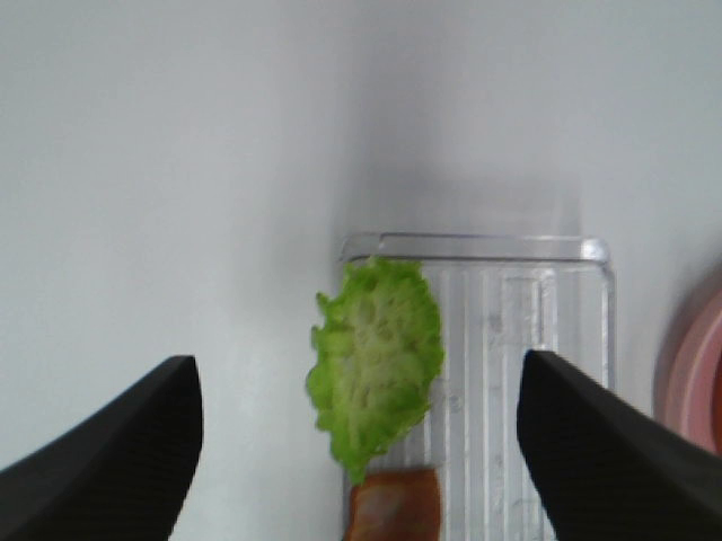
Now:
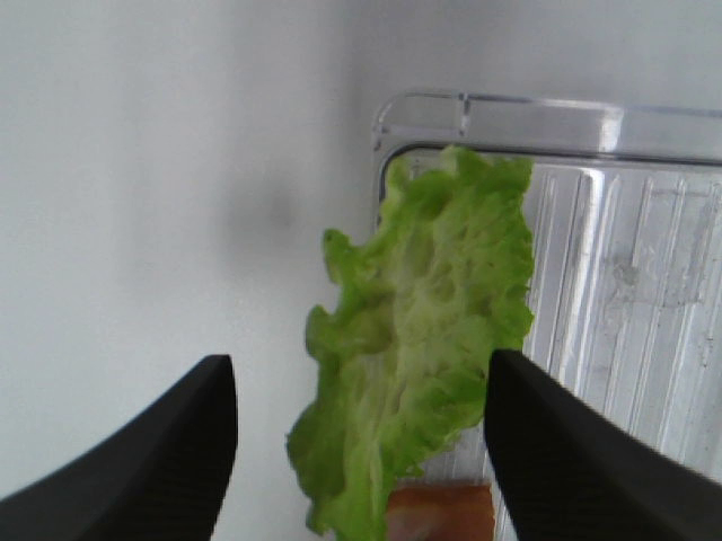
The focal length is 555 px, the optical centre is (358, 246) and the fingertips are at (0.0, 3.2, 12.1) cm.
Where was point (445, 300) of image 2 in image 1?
[388, 340]
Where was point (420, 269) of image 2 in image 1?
[369, 320]
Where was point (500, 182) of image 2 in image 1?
[405, 272]
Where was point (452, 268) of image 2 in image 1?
[389, 322]
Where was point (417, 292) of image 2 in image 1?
[369, 333]
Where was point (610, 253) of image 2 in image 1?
[486, 315]
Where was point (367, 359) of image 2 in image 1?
[343, 359]
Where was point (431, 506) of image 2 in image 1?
[397, 485]
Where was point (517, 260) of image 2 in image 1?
[430, 321]
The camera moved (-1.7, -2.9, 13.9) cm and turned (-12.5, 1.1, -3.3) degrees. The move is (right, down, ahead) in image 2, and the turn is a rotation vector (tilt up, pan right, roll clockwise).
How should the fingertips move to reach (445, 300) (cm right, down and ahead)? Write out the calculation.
Same point in image 1: (388, 340)
Lens distortion: small
Without the rotation = (388, 340) rotated by (12.5, -1.1, 3.3) degrees = (375, 219)
Shift in y = 219 - 300 = -81 px
Pixels from centre = 219 - 246 = -27 px
Depth = (focal length * move down - pixels from centre * move ahead) / shift = (555 * (-2.9) - (-27) * 13.9) / (-81) = (-1609.5 - (-375.3)) / (-81) = -1234.2 / (-81) = 15.2 cm
Right of the camera = (x - centre x) * depth / focal length = (445 - 358) * 15.2 / 555 = 2.4 cm
Down from the camera = (y - centre y) * depth / focal length = (300 - 246) * 15.2 / 555 = 1.5 cm
Offset = (right, down, depth) - fingertips = (2.4, 1.5, 15.2) - (0.0, 3.2, 12.1) = (2.4, -1.7, 3.1) cm
If I closed now, would that point be between the fingertips? no
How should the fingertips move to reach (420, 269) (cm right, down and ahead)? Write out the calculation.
Same point in image 1: (369, 320)
Lens distortion: small
Without the rotation = (369, 320) rotated by (12.5, -1.1, 3.3) degrees = (358, 199)
Shift in y = 199 - 269 = -70 px
Pixels from centre = 199 - 246 = -47 px
Depth = (focal length * move down - pixels from centre * move ahead) / shift = (555 * (-2.9) - (-47) * 13.9) / (-70) = (-1609.5 - (-653.3)) / (-70) = -956.2 / (-70) = 13.7 cm
Right of the camera = (x - centre x) * depth / focal length = (420 - 358) * 13.7 / 555 = 1.5 cm
Down from the camera = (y - centre y) * depth / focal length = (269 - 246) * 13.7 / 555 = 0.6 cm
Offset = (right, down, depth) - fingertips = (1.5, 0.6, 13.7) - (0.0, 3.2, 12.1) = (1.5, -2.6, 1.6) cm
If I closed now, would that point be between the fingertips? no
